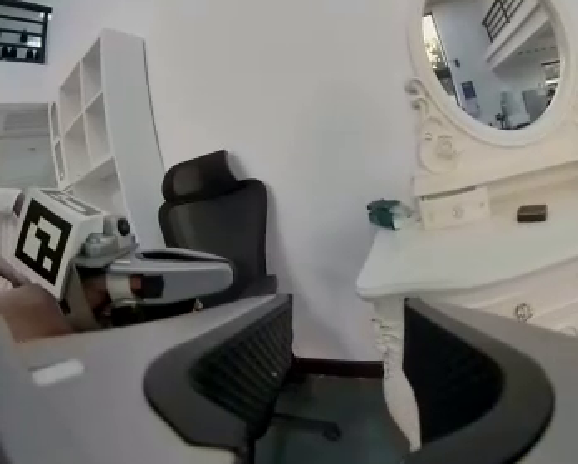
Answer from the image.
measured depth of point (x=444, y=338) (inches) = 3
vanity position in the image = (x=555, y=248)
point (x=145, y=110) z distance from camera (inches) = 45
